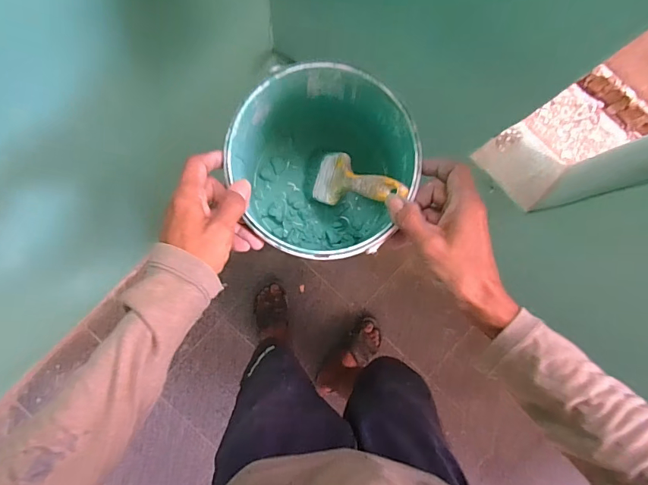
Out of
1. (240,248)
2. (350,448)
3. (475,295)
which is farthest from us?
(350,448)

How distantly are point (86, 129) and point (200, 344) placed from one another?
79.5 centimetres

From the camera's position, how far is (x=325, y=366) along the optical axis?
4.362ft

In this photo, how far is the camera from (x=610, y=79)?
138.0 cm

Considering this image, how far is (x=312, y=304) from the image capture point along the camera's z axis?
1364 millimetres

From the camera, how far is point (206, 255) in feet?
1.11

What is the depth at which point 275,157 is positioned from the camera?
21.76 inches

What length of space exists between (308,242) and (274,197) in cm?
7.4

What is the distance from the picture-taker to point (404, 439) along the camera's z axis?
599 mm

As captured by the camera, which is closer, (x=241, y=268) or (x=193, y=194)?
(x=193, y=194)

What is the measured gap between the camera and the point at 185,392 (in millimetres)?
1335

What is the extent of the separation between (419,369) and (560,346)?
1.09 m

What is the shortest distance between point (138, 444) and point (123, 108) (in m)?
1.07

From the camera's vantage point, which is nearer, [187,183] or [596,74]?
[187,183]

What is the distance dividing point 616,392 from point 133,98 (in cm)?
73.6

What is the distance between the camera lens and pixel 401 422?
0.64 m

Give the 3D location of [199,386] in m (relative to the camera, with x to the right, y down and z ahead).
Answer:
(-0.390, 0.450, 1.338)

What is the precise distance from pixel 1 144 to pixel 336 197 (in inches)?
22.77

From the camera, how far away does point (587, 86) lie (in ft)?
4.71

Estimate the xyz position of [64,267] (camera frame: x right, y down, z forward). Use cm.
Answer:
(-59.6, 5.7, 98.1)

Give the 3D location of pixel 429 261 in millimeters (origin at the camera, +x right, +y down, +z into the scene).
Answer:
(88, 16, 360)

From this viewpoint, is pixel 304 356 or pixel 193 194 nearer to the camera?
pixel 193 194

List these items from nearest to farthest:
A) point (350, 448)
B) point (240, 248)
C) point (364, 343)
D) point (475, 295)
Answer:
point (475, 295) < point (240, 248) < point (350, 448) < point (364, 343)
